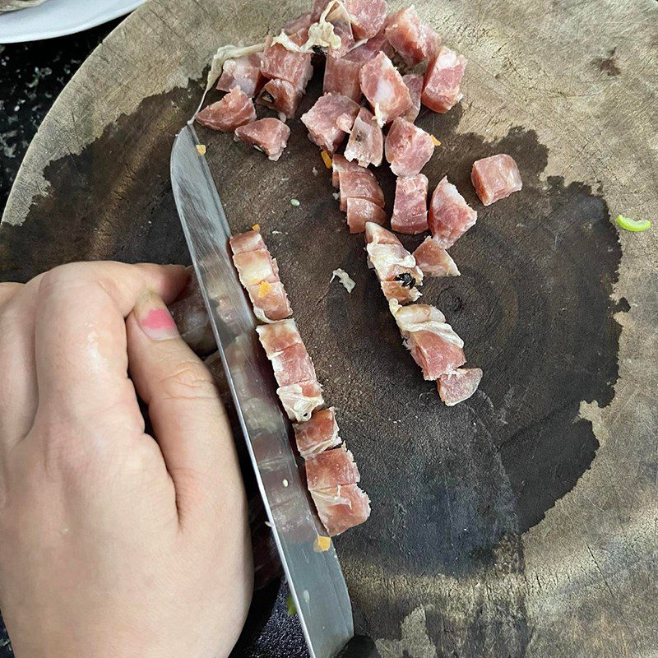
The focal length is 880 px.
What's the depth to the pork cube seen at (384, 89)? Answer in a sentence. As far as I can tell, the pork cube seen at (384, 89) is 0.333 m from the camera.
The point at (284, 2) is less than 0.2 m from camera, true? True or false? false
I need the actual distance from the point at (284, 2) to the pork cube seen at (384, 89), not the on-screen one. Answer in a sentence. Measured in 3D, the distance from the point at (284, 2) to the pork cube seen at (384, 89) is 0.056 m.
Camera distance of the point at (618, 6)? Answer in a sentence. The point at (618, 6) is at a depth of 0.340 m.
What is the distance between the point at (511, 368) and the point at (174, 298), measured point to point? Answer in a sentence. The point at (511, 368) and the point at (174, 298) are 0.128 m apart.
Let me know the depth of the point at (511, 368). Answer in a sentence. The point at (511, 368) lies at roughly 0.334 m from the camera.
